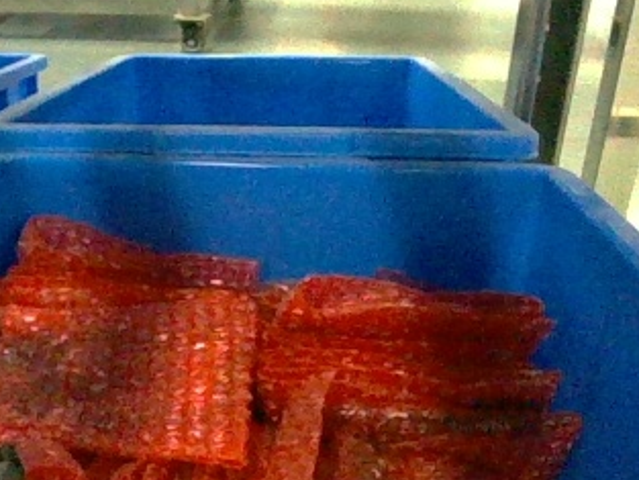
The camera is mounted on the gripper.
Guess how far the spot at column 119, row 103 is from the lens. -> around 82.8 centimetres
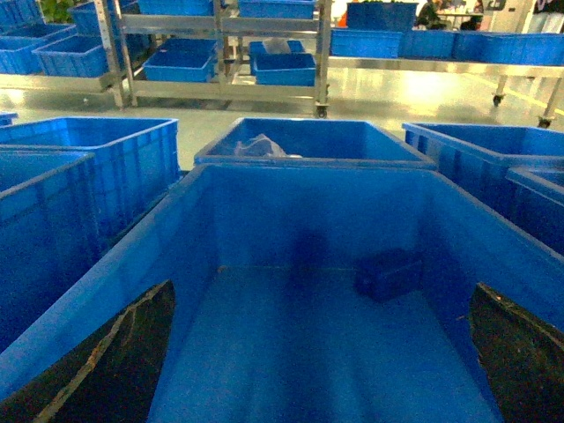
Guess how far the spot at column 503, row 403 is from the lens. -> around 8.9 centimetres
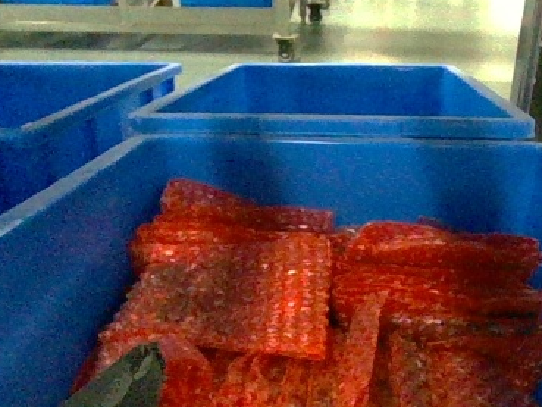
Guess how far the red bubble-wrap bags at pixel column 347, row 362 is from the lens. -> around 33.1 centimetres
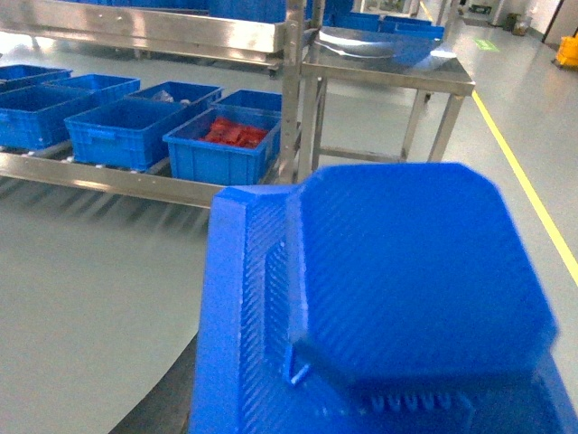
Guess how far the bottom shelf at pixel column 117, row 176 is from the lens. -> around 137.7 centimetres
